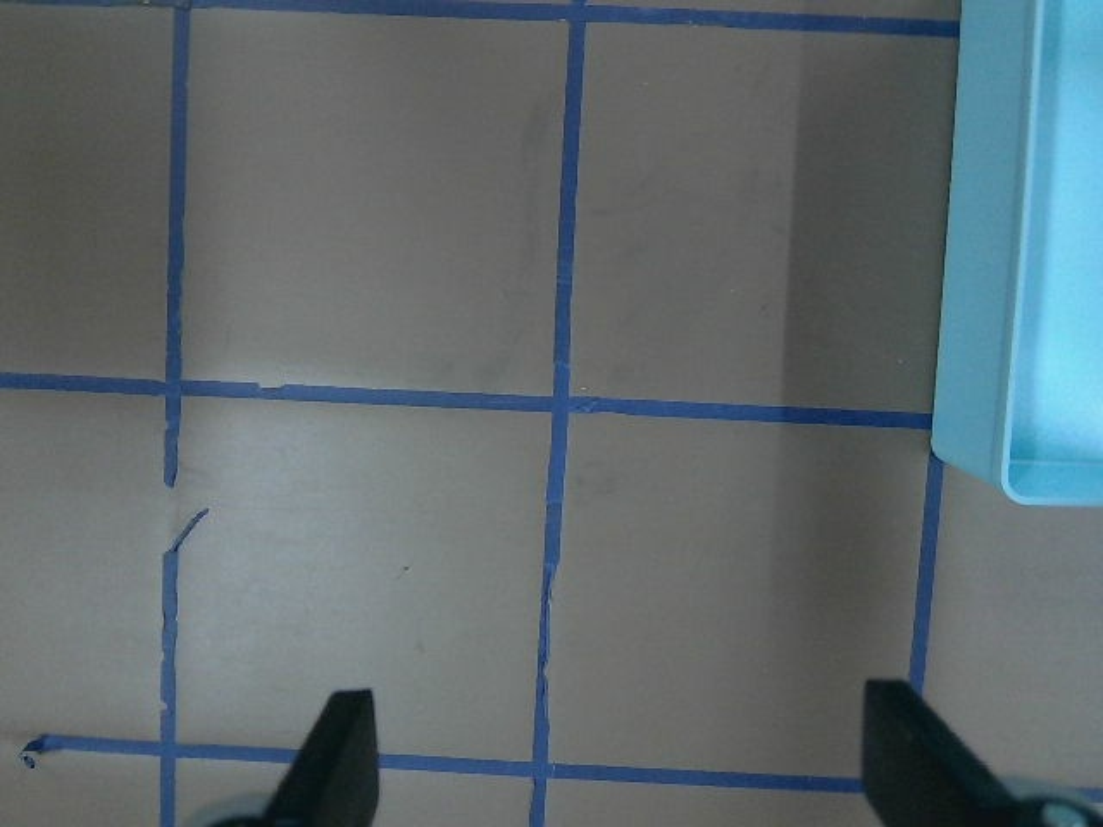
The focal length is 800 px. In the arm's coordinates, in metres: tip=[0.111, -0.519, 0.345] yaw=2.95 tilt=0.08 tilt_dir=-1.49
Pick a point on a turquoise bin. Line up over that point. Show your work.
Turquoise bin: at (1017, 274)
Where the gripper would land: (589, 495)
Error right in the picture ≈ 0.216 m
Error up in the picture ≈ 0.121 m
Picture right, in the arm's axes = (cos(yaw), sin(yaw)) = (cos(2.95), sin(2.95)) = (-0.982, 0.190)
Picture up, in the arm's axes = (-sin(yaw), cos(yaw)) = (-0.190, -0.982)
Move = error right * picture right + error up * picture up = 0.216 * (-0.982, 0.190) + 0.121 * (-0.190, -0.982) = (-0.235, -0.078) m
Target = tip + move = (0.111, -0.519) + (-0.235, -0.078) = (-0.124, -0.597) m
Distance to move = sqrt((-0.235)^2 + (-0.078)^2) = 0.248 m
Already lined up (within 0.02 m)? 0.248 >= 0.02, so no
